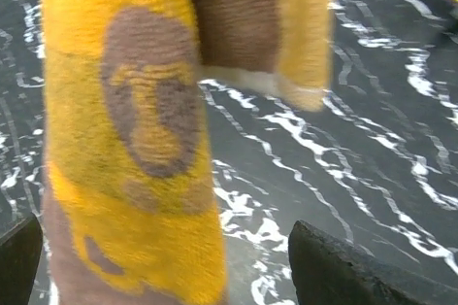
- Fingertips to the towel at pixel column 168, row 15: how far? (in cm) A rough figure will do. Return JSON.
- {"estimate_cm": 8}
